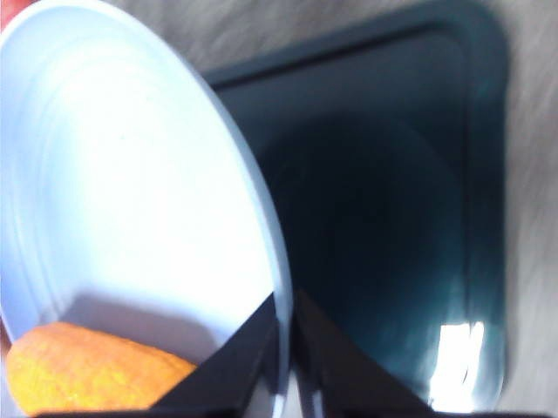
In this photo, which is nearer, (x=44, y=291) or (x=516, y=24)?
(x=516, y=24)

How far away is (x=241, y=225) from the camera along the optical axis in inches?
5.20

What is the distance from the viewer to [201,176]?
0.468 ft

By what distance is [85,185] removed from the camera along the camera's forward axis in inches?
7.49

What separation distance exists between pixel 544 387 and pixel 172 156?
16.0 cm

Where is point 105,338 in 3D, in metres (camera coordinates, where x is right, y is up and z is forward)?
(-0.081, -0.059, 0.178)

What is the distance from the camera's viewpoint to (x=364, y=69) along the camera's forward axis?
176 mm

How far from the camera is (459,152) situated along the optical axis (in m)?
0.152

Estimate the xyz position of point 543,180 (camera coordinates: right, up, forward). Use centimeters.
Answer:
(9.0, 1.0, 13.8)

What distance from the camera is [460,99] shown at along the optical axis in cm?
15.2

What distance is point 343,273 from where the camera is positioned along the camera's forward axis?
0.604 ft

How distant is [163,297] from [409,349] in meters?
0.107

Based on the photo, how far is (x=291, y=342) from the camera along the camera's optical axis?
0.340 ft

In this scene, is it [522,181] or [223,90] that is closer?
[522,181]

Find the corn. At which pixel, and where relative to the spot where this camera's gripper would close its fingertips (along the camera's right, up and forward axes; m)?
(88, 370), offset (-0.076, -0.032, 0.026)

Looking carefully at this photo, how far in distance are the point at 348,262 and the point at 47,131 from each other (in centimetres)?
15.8

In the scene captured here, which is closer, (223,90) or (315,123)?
(315,123)

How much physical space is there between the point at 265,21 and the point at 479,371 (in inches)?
7.68
